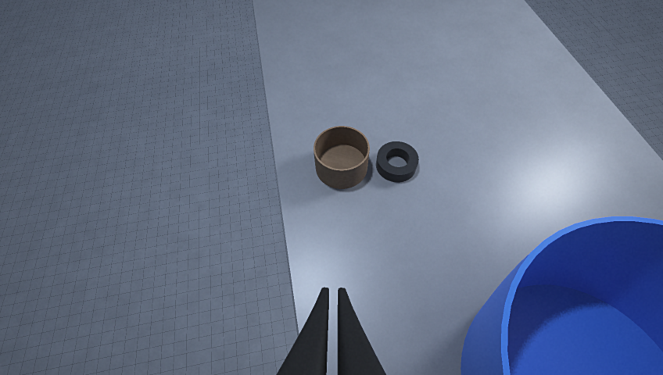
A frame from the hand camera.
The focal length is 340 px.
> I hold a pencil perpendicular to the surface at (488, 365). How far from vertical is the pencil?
85 deg
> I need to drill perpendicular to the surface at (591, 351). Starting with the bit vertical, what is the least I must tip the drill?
0 deg
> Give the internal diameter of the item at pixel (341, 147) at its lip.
7.0 centimeters
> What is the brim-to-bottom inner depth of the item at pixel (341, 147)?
3.9 centimeters
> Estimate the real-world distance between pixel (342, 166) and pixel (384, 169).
5.9 centimeters
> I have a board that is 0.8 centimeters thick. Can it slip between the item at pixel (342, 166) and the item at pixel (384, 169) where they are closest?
yep
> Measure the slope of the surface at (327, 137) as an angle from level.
90 deg
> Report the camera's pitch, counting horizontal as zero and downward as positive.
59 deg
